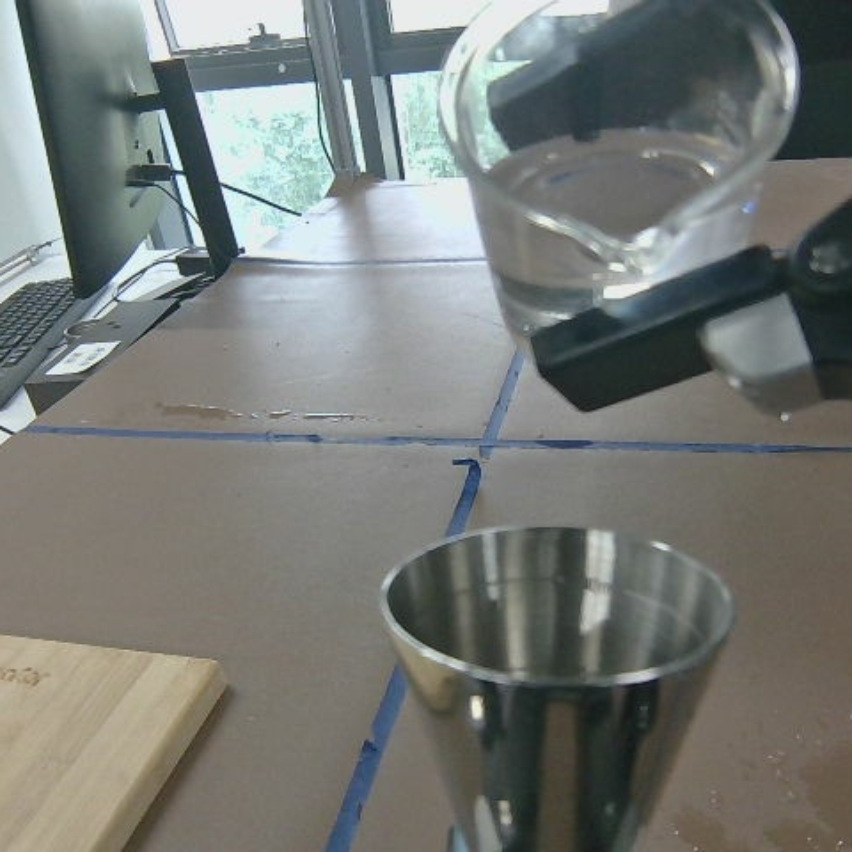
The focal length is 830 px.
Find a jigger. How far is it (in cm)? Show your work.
Pixel: (544, 753)
Edge pixels: (410, 689), (702, 689)
Size in the image = 702 - 410 = 292 px
Actual size ≈ 5.6 cm
Depth = focal length × actual size / size in the image = 830 × 5.6 / 292 = 15.9 cm
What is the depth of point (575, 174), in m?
0.135
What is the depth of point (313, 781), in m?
0.363
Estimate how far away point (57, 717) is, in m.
0.386
